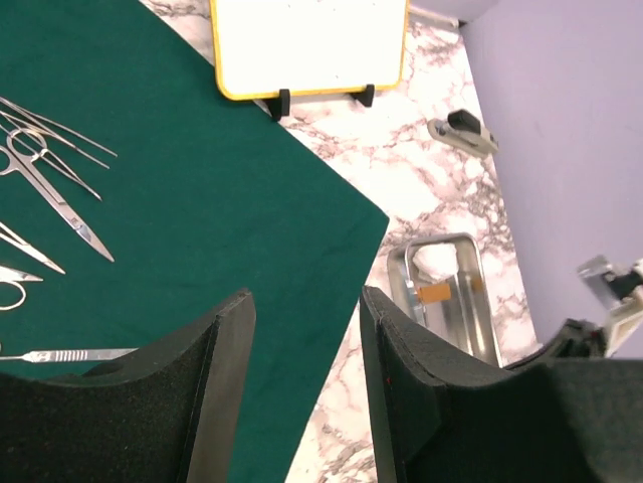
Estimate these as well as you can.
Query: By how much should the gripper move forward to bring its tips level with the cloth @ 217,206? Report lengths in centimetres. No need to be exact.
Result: 22
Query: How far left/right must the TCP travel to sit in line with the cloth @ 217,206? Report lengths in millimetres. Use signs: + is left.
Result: 107
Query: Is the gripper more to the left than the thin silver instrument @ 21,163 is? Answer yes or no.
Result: no
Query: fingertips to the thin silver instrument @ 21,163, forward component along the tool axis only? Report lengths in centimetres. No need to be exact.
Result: 19
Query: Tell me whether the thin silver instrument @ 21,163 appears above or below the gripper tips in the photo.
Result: above
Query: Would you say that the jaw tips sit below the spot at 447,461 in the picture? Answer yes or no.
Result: no
